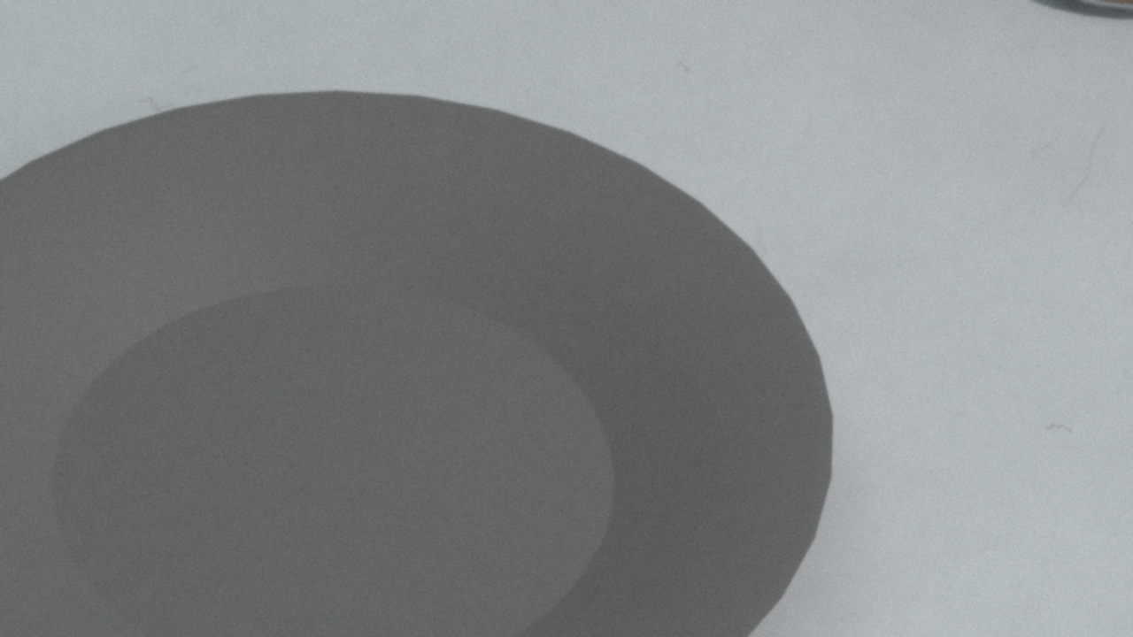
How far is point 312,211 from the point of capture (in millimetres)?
919

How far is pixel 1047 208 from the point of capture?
0.942 m

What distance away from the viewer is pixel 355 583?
855 millimetres

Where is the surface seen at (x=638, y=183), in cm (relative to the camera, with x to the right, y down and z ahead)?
(1.4, -2.6, 91.5)

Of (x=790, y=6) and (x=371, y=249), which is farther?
(x=790, y=6)

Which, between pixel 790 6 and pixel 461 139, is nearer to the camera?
pixel 461 139

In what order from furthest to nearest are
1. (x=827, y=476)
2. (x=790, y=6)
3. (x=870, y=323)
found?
1. (x=790, y=6)
2. (x=870, y=323)
3. (x=827, y=476)

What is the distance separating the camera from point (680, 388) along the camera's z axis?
0.886m

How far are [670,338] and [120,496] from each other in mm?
109

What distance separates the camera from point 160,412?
886mm

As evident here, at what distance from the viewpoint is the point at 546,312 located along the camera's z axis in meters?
0.905

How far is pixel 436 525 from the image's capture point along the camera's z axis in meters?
0.867

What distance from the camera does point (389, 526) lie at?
0.866 meters

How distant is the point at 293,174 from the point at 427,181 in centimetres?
2.6

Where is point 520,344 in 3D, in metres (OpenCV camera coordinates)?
(-0.009, 0.005, 0.903)

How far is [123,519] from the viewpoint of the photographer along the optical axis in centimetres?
86.5

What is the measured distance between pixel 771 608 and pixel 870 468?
0.063 meters

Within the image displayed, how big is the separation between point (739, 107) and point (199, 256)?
12.2cm

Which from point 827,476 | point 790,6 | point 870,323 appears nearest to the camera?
point 827,476

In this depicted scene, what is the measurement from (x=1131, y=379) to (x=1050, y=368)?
0.016 meters

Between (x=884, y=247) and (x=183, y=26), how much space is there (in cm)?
15.6

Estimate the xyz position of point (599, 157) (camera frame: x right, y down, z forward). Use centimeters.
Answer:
(0.6, -3.1, 91.9)
